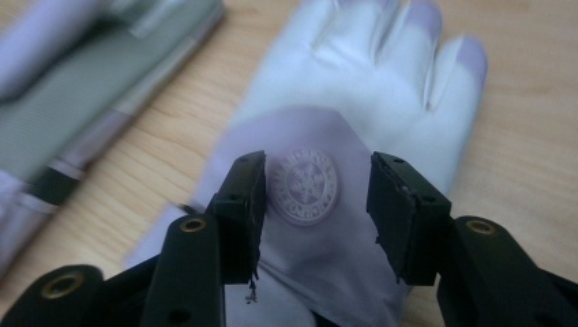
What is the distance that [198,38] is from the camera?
0.611ft

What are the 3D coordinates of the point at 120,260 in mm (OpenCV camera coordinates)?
(-84, 49, 148)

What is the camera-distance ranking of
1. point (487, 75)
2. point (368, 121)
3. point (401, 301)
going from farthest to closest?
1. point (487, 75)
2. point (368, 121)
3. point (401, 301)

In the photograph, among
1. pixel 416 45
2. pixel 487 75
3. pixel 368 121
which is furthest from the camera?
pixel 487 75

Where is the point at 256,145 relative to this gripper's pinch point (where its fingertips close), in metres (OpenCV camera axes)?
(-0.023, -0.015, 0.022)

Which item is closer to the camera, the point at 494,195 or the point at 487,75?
the point at 494,195

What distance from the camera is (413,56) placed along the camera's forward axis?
0.462ft

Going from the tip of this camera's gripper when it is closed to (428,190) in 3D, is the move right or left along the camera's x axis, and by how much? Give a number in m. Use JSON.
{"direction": "right", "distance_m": 0.026}

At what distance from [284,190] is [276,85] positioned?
0.205 feet

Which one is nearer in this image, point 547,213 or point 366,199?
point 366,199

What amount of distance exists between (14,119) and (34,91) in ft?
0.06

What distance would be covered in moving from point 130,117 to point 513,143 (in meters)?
0.21

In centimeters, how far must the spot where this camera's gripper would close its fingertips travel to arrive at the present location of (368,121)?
3.5

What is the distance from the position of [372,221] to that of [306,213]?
2.3 centimetres

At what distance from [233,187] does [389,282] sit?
0.186ft

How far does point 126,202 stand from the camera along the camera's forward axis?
0.16 meters

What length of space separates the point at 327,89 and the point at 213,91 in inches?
3.17

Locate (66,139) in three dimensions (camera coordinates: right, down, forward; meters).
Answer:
(-0.112, -0.012, 0.148)

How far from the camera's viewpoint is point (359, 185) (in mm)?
108

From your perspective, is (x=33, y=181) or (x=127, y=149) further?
(x=127, y=149)

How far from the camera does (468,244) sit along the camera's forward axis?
60mm

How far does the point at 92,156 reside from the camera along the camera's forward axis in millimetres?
162

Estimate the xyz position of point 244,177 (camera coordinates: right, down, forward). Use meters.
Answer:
(-0.013, 0.004, 0.085)

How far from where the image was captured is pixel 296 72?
0.483 ft

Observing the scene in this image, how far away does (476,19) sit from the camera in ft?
0.61

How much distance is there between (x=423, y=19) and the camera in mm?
149

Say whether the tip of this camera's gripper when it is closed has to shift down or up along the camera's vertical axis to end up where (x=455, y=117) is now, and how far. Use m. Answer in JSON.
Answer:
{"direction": "up", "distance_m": 0.027}
